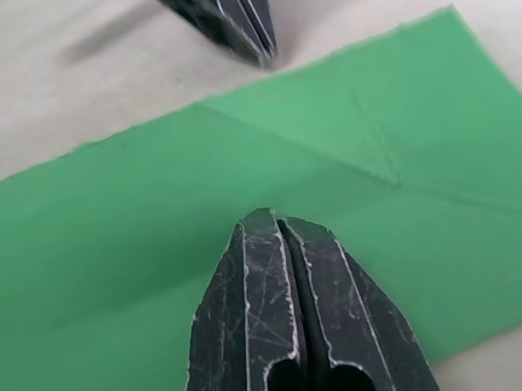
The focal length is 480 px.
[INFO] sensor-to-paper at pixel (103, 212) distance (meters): 0.113
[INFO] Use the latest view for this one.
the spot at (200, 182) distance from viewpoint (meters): 0.114
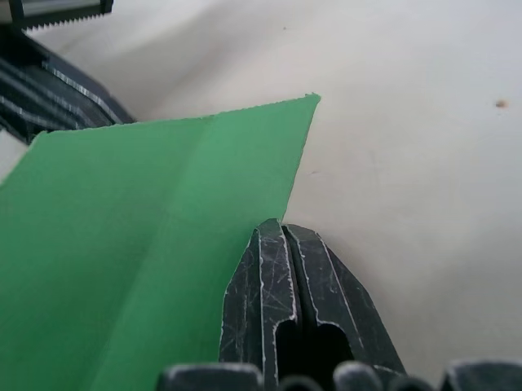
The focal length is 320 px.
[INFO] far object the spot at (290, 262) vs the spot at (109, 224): spot at (109, 224)
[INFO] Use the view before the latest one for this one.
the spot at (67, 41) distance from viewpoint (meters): 0.161
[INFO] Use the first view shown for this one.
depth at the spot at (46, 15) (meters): 0.170
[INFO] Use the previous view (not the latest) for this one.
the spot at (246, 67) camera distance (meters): 0.137
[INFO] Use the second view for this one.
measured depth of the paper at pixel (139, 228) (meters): 0.103
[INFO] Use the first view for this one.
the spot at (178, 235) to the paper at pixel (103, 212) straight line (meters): 0.021
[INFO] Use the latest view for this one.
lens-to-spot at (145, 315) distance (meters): 0.088
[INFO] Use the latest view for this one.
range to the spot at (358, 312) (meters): 0.061
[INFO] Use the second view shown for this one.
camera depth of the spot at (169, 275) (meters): 0.094
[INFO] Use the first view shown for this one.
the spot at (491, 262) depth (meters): 0.092
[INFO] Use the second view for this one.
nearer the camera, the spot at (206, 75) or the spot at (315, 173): spot at (315, 173)
